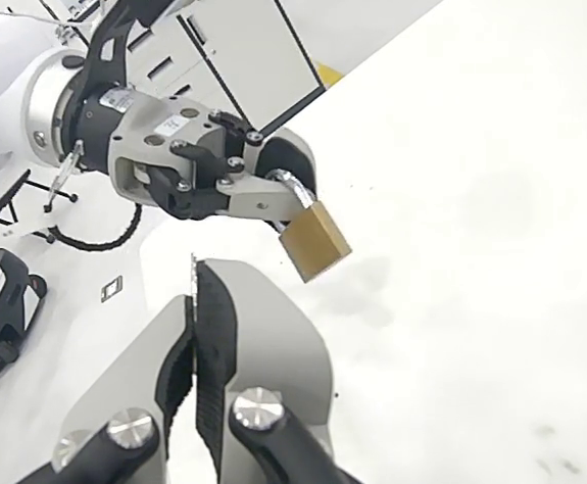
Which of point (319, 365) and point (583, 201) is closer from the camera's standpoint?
point (319, 365)

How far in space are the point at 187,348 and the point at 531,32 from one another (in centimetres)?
49.6

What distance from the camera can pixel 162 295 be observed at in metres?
0.517

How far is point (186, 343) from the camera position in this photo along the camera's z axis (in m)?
0.105

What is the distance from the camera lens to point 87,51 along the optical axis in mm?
282

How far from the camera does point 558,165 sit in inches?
14.45

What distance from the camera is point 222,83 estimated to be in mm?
2147

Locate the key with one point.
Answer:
(192, 269)

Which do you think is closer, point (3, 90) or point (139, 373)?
point (139, 373)

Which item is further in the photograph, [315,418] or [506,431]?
[506,431]

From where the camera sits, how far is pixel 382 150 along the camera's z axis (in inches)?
19.21

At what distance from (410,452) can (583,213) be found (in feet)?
0.570

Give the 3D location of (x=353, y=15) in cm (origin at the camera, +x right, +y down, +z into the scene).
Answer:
(30.9, -120.8, 286.1)

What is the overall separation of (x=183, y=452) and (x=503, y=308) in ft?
0.756

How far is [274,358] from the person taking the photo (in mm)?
96

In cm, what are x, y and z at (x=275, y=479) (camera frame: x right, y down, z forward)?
(-0.2, 3.7, 7.6)

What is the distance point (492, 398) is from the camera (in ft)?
0.895

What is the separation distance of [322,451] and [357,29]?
2866mm
